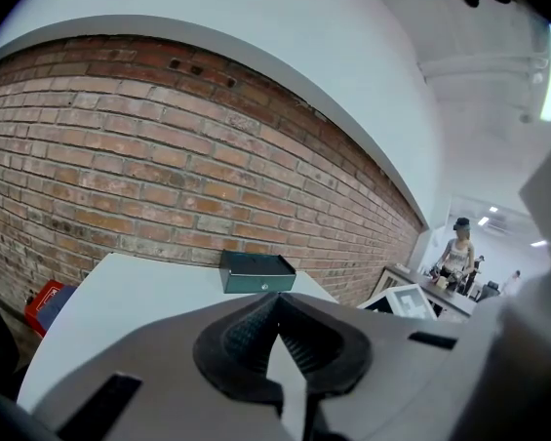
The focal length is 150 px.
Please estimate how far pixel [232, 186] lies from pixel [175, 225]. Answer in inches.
8.9
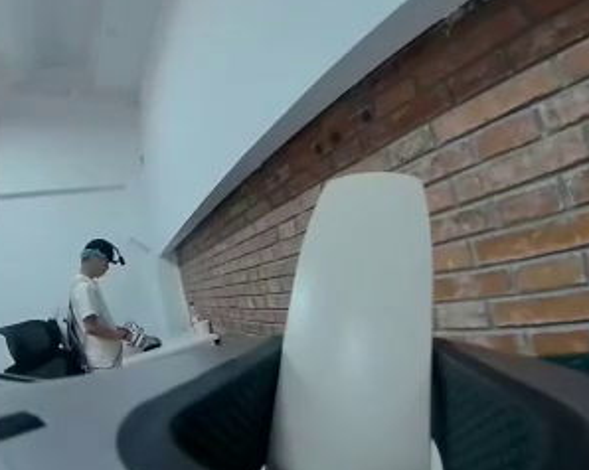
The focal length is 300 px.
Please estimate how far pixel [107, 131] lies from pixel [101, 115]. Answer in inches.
7.7
